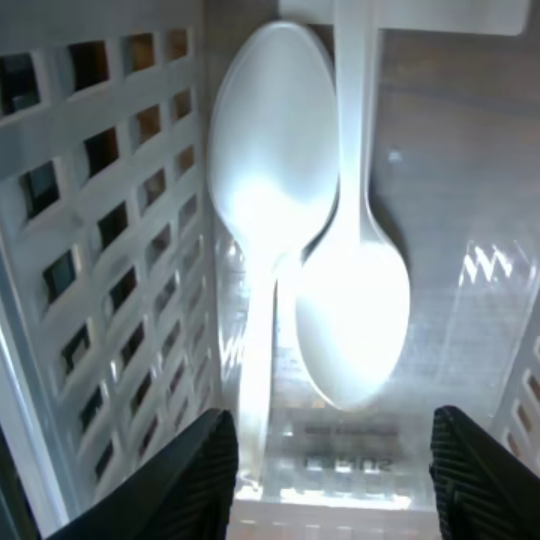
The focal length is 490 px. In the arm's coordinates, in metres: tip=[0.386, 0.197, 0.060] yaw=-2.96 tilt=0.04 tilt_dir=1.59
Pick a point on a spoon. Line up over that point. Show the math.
Spoon: at (354, 279)
Spot straight below the gripper: (327, 293)
Gap right in the image ≈ 0.008 m
Gap up in the image ≈ 0.005 m
Image right, in the arm's axes = (cos(yaw), sin(yaw)) = (cos(-2.96), sin(-2.96)) = (-0.984, -0.181)
Image up, in the arm's axes = (-sin(yaw), cos(yaw)) = (0.181, -0.984)
Move = gap right × image right + gap up × image up = 0.008 × (-0.984, -0.181) + 0.005 × (0.181, -0.984) = (-0.007, -0.006) m
Target = tip + move = (0.386, 0.197) + (-0.007, -0.006) = (0.379, 0.191) m
Distance to move = √((-0.007)² + (-0.006)²) = 0.009 m
Lined up to begin with (within 0.02 m)? 0.009 < 0.02, so yes
